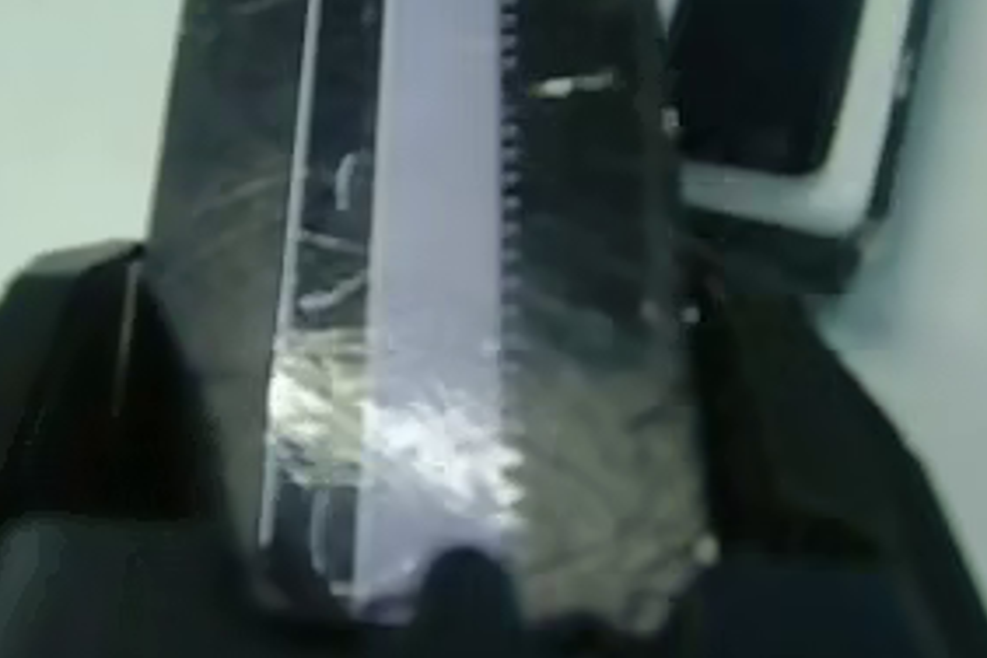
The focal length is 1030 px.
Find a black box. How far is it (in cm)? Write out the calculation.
Location: (418, 183)
Opposite edges: (150, 246), (672, 198)
Size in the image = sqrt((672 - 150)^2 + (246 - 198)^2) = 524 px
True size ≈ 5.1 cm
Distance from the camera = focal length * true size / size in the image = 1030 * 5.1 / 524 = 10.0 cm
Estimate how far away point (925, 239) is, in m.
0.168
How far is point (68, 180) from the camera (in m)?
0.202
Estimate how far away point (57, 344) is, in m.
0.089
